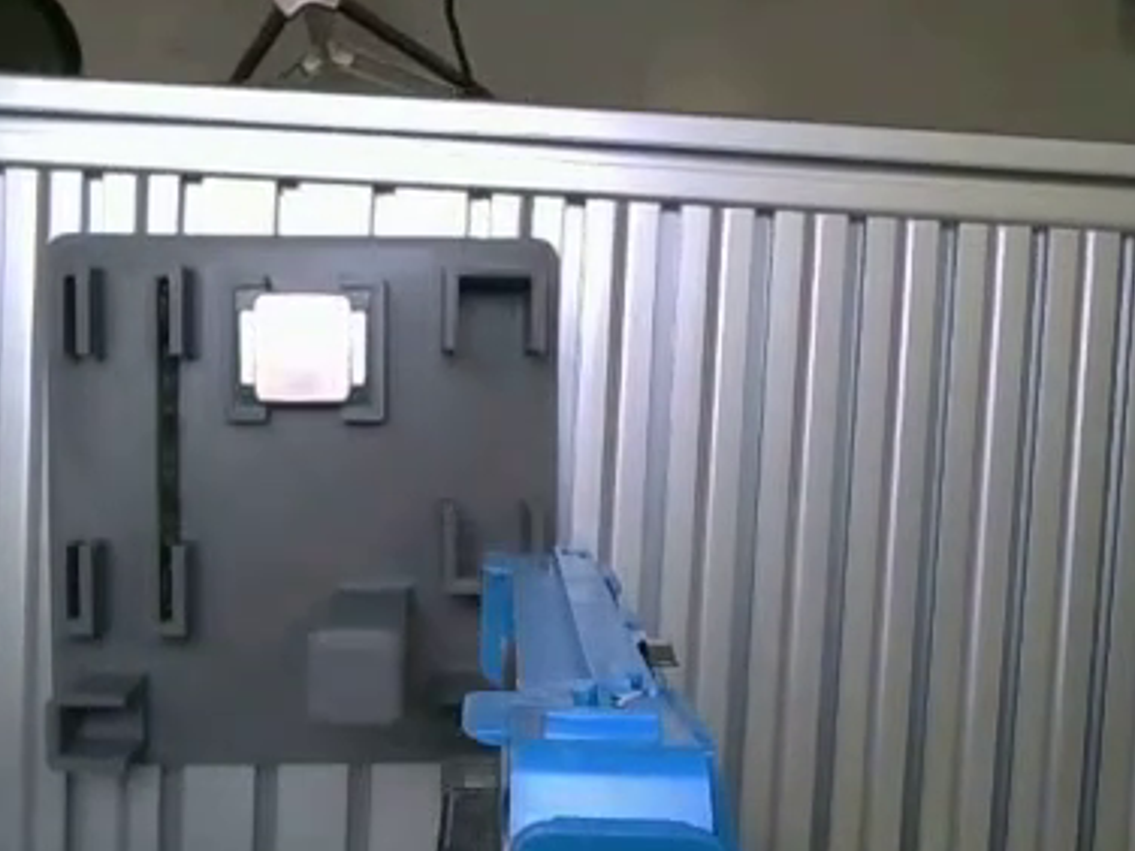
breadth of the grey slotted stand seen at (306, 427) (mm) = 203
